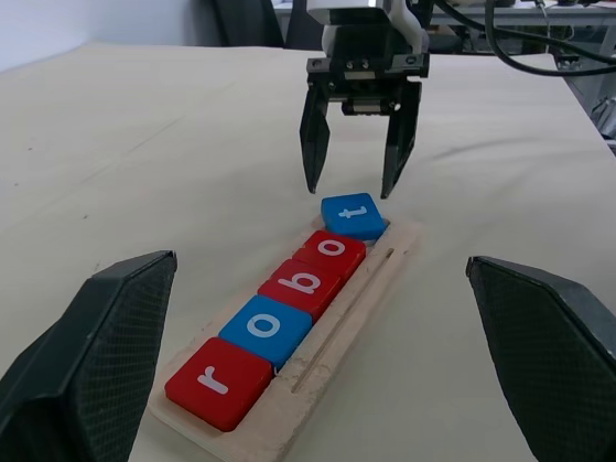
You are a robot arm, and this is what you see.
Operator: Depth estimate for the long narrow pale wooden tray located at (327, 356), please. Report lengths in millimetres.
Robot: Close to 187 millimetres.
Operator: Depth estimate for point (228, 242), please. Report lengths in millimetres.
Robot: Close to 280 millimetres.
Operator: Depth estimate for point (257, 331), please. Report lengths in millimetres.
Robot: Close to 198 millimetres.
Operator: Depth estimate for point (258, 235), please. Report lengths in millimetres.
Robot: Close to 287 millimetres.
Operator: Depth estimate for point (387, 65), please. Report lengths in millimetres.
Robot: Close to 264 millimetres.
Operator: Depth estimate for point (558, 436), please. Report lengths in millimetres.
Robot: Close to 71 millimetres.
